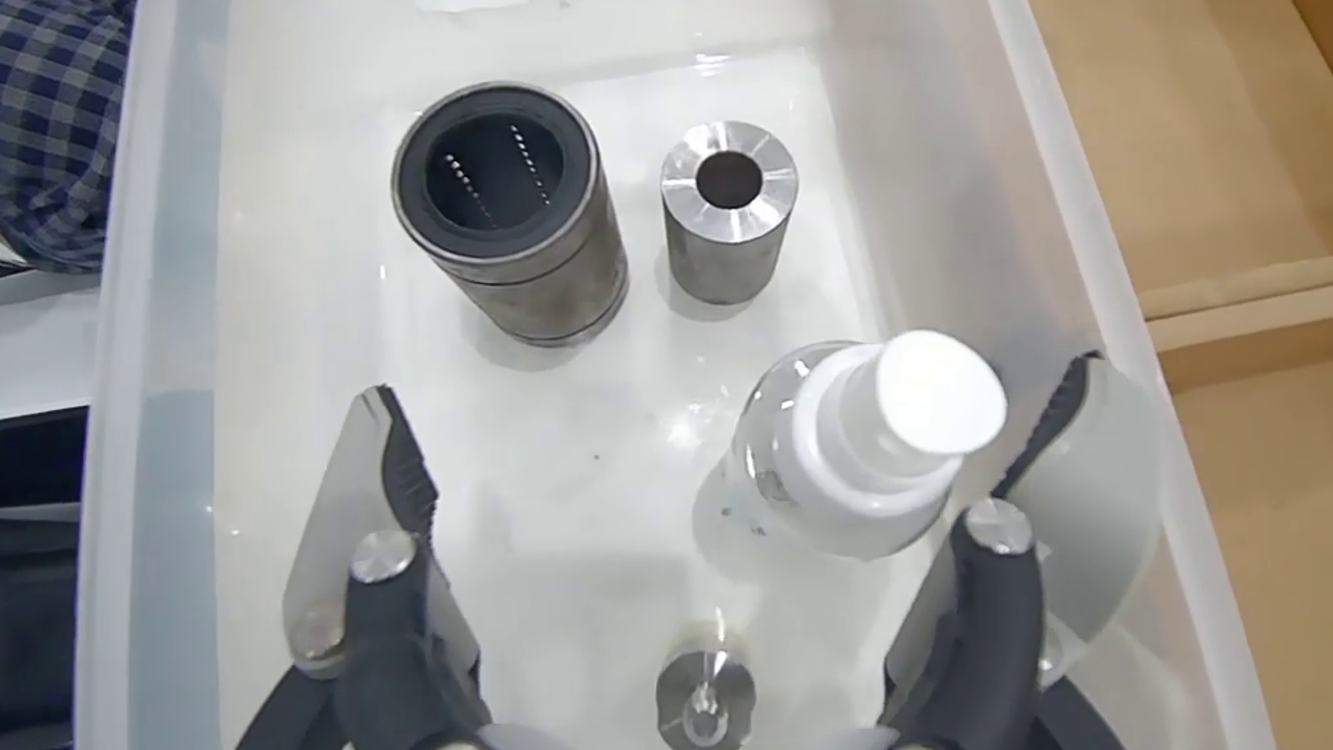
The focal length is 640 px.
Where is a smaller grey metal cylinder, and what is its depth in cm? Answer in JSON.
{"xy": [731, 229], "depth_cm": 16.9}
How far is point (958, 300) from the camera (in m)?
0.172
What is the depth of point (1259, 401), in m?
0.207
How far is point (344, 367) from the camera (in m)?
0.211
